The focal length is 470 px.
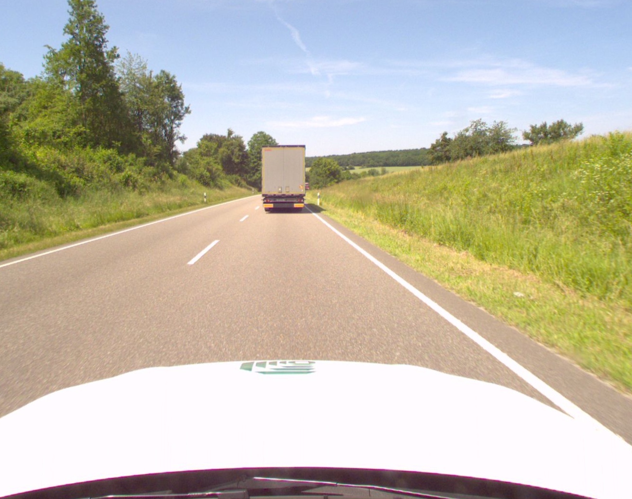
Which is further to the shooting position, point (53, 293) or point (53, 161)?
point (53, 161)

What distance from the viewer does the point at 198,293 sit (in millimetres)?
6738

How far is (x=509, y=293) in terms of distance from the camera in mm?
6766

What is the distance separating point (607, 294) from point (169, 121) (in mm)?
70638

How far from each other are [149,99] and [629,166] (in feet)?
193

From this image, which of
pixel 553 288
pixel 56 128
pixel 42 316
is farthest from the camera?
pixel 56 128

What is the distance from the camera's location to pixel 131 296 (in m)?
6.46

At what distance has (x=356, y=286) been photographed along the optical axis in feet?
23.8

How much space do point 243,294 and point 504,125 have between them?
76.5 m

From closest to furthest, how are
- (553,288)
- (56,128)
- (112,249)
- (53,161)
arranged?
(553,288) → (112,249) → (53,161) → (56,128)

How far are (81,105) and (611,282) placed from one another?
47.0 m

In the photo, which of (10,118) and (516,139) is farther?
(516,139)

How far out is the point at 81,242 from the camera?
41.5ft

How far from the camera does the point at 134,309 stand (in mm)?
5861

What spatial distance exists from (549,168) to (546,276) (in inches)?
428

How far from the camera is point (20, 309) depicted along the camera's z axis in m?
5.72

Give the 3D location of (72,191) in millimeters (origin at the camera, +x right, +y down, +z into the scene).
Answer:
(-13602, -3151, 24491)

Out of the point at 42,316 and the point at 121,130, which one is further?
the point at 121,130

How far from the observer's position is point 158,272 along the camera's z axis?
8240 millimetres

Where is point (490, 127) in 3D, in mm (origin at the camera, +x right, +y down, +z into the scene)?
(27479, -19416, 75466)

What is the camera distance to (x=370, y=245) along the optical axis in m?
12.3

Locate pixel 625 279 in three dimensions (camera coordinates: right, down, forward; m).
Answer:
(3.88, 0.32, 6.45)

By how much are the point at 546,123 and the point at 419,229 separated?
219 ft
